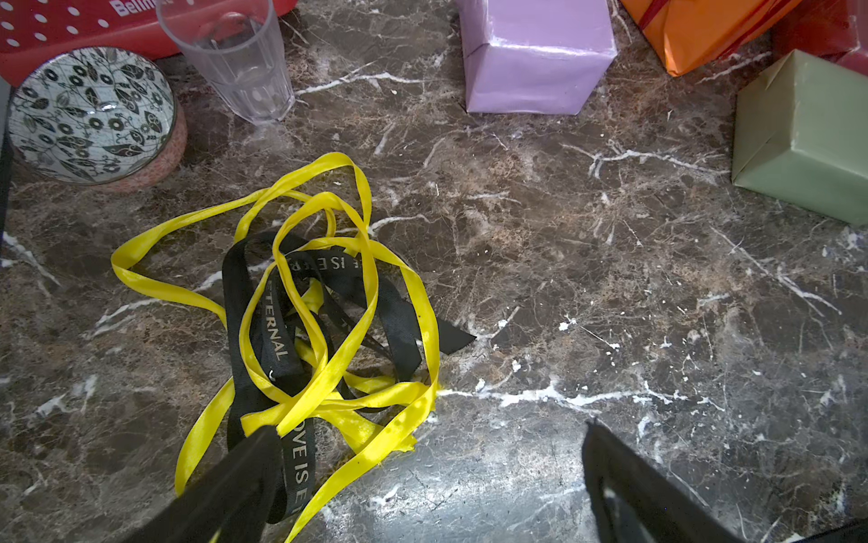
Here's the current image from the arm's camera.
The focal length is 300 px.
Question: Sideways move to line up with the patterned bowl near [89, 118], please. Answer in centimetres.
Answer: Just about 30.5 centimetres left.

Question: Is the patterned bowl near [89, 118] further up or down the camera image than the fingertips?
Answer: In the camera image, the patterned bowl near [89, 118] appears further up.

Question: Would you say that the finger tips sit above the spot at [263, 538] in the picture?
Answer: Yes.

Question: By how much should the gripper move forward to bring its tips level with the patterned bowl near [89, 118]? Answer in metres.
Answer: Roughly 0.238 metres ahead of the tips.

